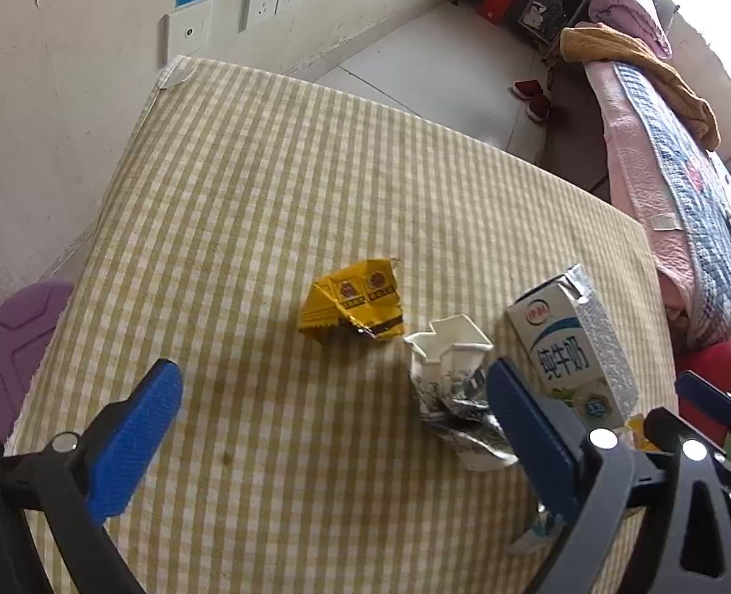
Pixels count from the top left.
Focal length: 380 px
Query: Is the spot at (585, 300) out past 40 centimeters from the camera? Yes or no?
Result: No.
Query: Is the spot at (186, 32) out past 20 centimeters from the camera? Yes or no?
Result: Yes.
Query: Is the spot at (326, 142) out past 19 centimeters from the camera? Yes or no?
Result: Yes.
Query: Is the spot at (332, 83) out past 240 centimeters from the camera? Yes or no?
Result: No.
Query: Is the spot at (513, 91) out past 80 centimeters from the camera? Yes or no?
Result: Yes.
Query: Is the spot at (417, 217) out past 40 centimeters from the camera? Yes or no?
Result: No.
